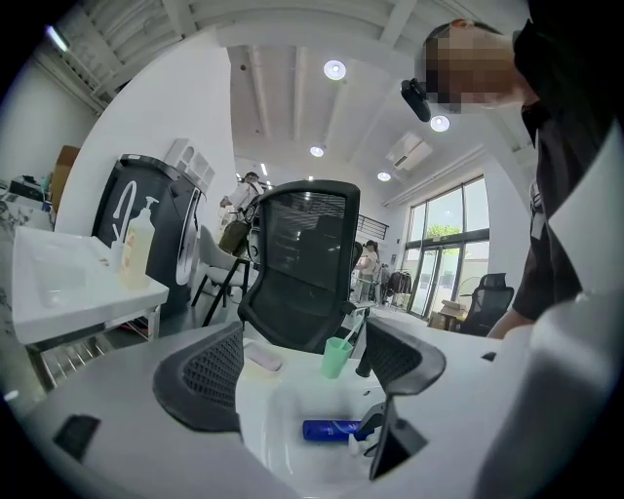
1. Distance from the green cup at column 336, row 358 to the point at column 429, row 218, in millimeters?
6020
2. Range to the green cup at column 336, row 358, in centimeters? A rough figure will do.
30
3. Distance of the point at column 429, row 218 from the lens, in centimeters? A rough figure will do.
432
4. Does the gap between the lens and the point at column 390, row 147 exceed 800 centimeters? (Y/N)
N
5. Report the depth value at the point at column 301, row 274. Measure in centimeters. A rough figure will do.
52
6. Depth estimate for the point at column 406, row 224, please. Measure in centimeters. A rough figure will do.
518
